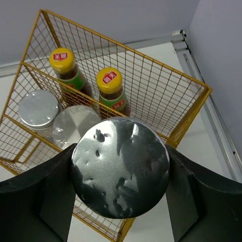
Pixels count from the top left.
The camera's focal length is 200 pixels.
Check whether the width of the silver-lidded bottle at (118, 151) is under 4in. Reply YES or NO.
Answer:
YES
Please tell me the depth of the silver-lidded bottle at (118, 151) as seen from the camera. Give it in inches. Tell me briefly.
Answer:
From where the picture was taken, the silver-lidded bottle at (118, 151) is about 4.3in away.
